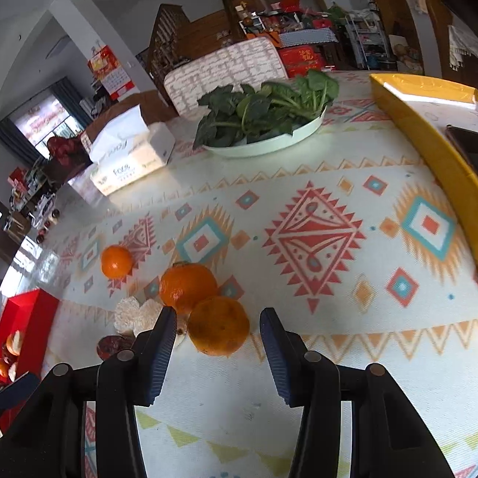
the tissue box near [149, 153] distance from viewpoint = 29.8 cm
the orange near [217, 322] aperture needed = 3.3 cm
